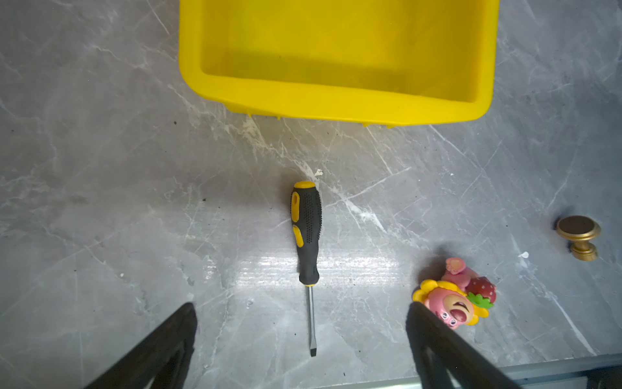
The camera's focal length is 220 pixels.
Q: What forward advance puts the fingertips level with the screwdriver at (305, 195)?
[A] 16.0 cm [B] 3.0 cm [C] 9.1 cm [D] 5.2 cm
A: C
Q: Which direction and how far sideways to align the fingertips with the screwdriver?
A: 0.2 cm right
Q: Up-down offset from the TCP line to the screwdriver, per the wrist camera?
A: 0.8 cm up
